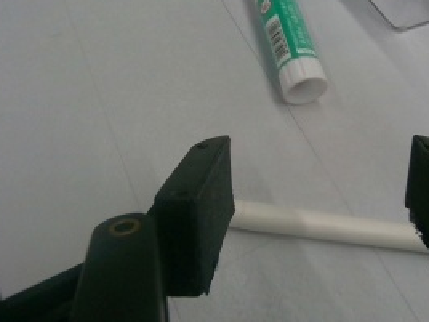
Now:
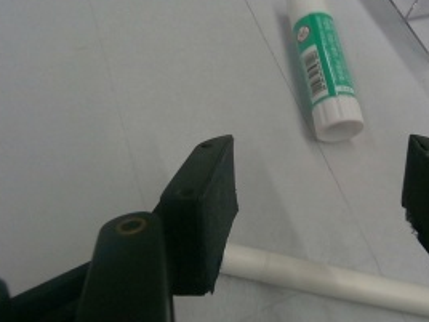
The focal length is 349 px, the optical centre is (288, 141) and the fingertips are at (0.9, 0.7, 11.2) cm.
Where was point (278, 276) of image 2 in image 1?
[256, 221]
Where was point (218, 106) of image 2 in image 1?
[190, 78]
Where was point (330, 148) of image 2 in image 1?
[298, 109]
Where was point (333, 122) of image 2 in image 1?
[297, 81]
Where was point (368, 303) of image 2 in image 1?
[343, 241]
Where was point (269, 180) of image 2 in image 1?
[242, 140]
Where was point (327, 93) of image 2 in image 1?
[290, 56]
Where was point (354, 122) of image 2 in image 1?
[317, 80]
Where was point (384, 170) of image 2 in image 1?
[352, 126]
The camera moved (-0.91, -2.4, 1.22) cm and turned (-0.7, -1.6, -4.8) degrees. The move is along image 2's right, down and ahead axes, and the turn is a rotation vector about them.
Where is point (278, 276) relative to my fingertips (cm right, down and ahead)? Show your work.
Same point in image 1: (256, 221)
Lens distortion: small
Corrected for the turn = (256, 221) rotated by (0.7, 1.6, 4.8) degrees = (260, 214)
Disparity in y = 214 − 276 = -62 px
Pixels from centre = 214 − 141 = 73 px
Depth = (focal length × move down − pixels from centre × move ahead) / disparity = (349 × (-2.4) − 73 × 1.22) / (-62) = (-837.6 − 89.06) / (-62) = -926.66 / (-62) = 14.9 cm
Right of the camera = (x − centre x) × depth / focal length = (278 − 288) × 14.9 / 349 = -0.4 cm
Down from the camera = (y − centre y) × depth / focal length = (276 − 141) × 14.9 / 349 = 5.8 cm
From the fingertips = (right, down, depth) − fingertips = (-0.4, 5.8, 14.9) − (0.9, 0.7, 11.2) = (-1.3, 5.1, 3.7) cm
Would closing now pinch that exact spot? no
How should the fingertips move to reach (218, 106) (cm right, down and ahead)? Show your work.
Same point in image 1: (190, 78)
Lens distortion: small
Corrected for the turn = (190, 78) rotated by (0.7, 1.6, 4.8) degrees = (206, 67)
Disparity in y = 67 − 106 = -39 px
Pixels from centre = 67 − 141 = -74 px
Depth = (focal length × move down − pixels from centre × move ahead) / disparity = (349 × (-2.4) − (-74) × 1.22) / (-39) = (-837.6 − (-90.28)) / (-39) = -747.32 / (-39) = 19.2 cm
Right of the camera = (x − centre x) × depth / focal length = (218 − 288) × 19.2 / 349 = -3.9 cm
Down from the camera = (y − centre y) × depth / focal length = (106 − 141) × 19.2 / 349 = -1.9 cm
From the fingertips = (right, down, depth) − fingertips = (-3.9, -1.9, 19.2) − (0.9, 0.7, 11.2) = (-4.8, -2.6, 8.0) cm
Would closing now pinch that exact spot? no
